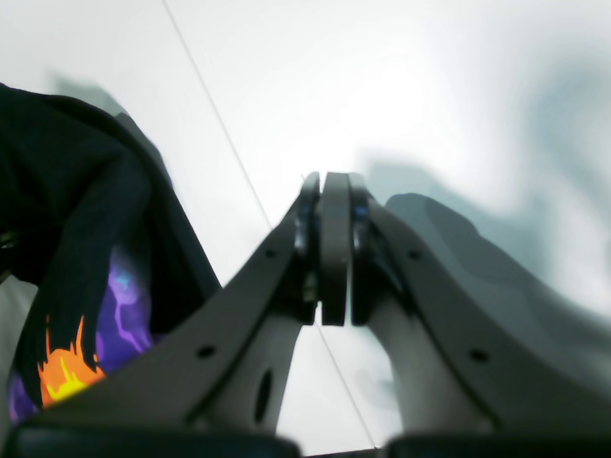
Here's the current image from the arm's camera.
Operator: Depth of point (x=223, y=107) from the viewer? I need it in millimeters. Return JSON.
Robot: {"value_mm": 197}
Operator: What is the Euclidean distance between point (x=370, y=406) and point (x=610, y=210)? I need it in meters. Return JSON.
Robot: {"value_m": 0.132}
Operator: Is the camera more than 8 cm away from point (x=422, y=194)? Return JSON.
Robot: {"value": true}
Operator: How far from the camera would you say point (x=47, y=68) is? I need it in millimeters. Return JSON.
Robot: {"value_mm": 294}
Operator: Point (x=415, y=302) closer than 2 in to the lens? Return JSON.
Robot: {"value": false}
